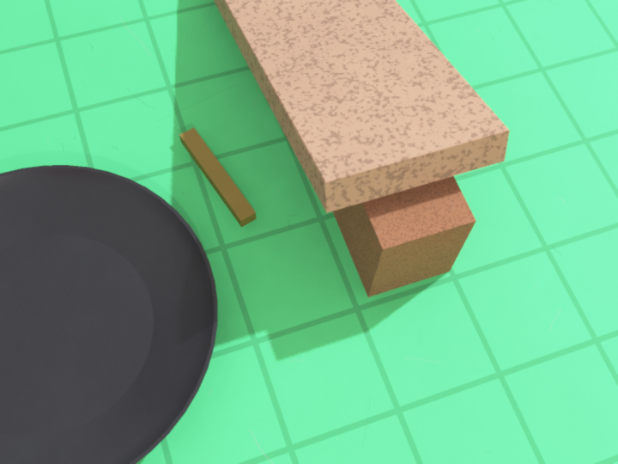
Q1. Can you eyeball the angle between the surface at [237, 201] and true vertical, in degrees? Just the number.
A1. 90

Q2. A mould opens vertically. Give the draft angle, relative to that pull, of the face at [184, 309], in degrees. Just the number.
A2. 64

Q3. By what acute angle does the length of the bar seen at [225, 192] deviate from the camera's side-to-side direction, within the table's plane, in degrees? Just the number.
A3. 56

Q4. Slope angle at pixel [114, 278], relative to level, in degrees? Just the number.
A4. 0

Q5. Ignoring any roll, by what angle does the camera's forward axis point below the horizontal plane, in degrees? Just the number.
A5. 63

